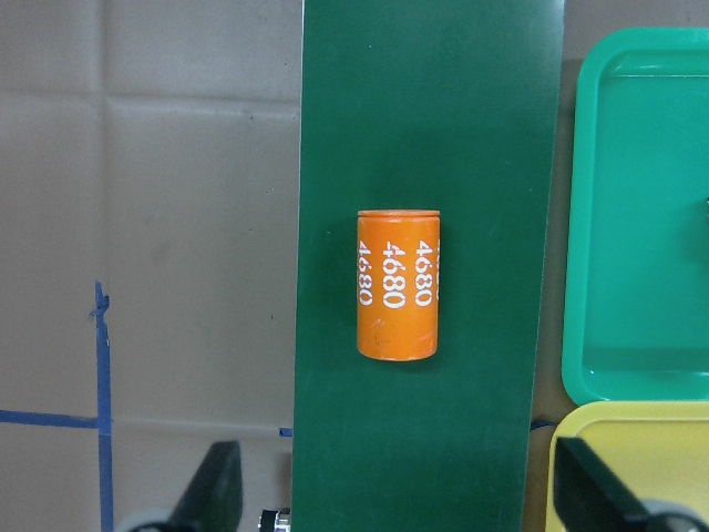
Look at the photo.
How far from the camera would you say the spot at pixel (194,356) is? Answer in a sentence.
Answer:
The spot at pixel (194,356) sits 39.1 centimetres from the camera.
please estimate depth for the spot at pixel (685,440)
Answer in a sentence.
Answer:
Seen from the camera, the spot at pixel (685,440) lies at a depth of 38.8 centimetres.
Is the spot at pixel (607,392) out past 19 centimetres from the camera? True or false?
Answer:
true
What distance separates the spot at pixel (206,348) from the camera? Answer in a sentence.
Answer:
The distance between the lens and the spot at pixel (206,348) is 39.0 centimetres.
